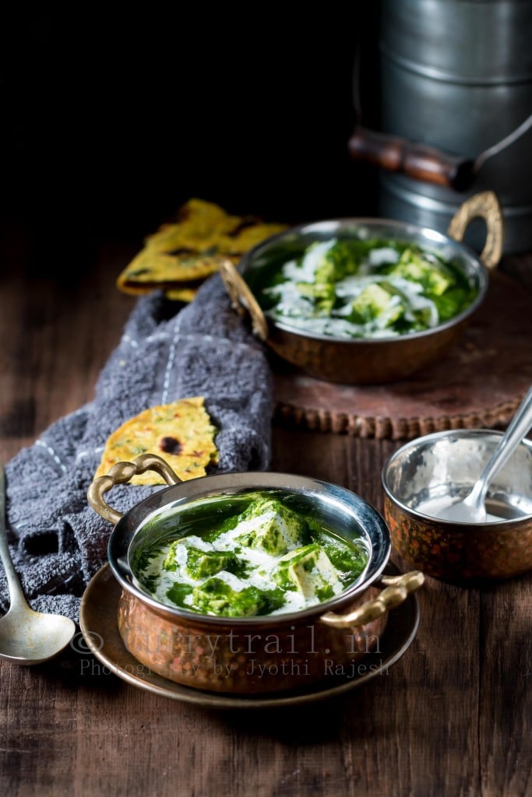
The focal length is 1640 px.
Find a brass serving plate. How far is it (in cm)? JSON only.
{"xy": [163, 688], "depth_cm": 76.9}
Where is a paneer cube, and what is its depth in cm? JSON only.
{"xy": [270, 528], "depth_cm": 79.7}
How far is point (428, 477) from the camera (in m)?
0.94
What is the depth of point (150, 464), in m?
0.84
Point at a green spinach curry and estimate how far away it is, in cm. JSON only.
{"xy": [252, 563], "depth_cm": 79.2}
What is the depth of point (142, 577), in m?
0.79
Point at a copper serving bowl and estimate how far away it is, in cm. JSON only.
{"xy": [248, 636], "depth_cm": 75.0}
